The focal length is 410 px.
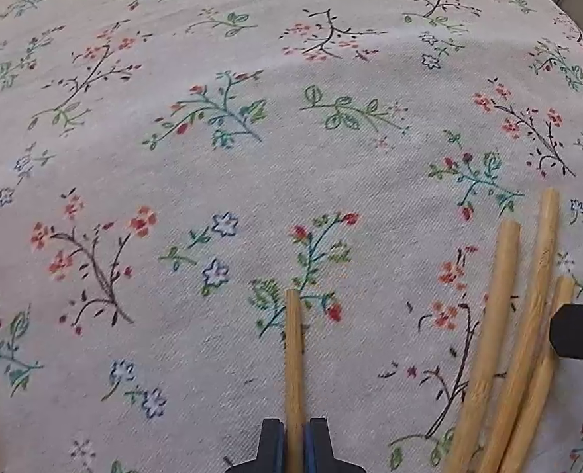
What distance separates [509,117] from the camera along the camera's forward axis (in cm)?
17.4

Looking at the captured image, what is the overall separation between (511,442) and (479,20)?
0.228 meters

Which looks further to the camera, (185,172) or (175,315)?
(185,172)

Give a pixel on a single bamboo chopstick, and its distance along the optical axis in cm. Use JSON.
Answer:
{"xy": [293, 366], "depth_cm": 12.4}

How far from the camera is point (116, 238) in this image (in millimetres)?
140

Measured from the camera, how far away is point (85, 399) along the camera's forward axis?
0.384ft

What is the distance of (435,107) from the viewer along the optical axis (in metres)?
0.171

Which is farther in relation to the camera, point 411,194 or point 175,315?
point 411,194

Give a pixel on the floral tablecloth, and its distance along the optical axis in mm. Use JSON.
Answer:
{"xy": [228, 61], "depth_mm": 179}

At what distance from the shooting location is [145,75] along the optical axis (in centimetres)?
17.7

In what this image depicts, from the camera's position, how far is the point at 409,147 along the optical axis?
0.161m

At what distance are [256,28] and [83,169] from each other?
0.361ft

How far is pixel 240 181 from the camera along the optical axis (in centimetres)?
15.1

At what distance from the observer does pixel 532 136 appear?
17.0cm

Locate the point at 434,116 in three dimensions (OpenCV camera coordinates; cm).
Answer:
(6.2, -5.5, 16.9)

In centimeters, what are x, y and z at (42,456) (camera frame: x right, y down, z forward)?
(-8.9, 7.1, 10.8)

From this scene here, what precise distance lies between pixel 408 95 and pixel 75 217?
148mm

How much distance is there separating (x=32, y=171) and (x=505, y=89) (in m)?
0.225

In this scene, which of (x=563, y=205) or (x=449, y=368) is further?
(x=563, y=205)
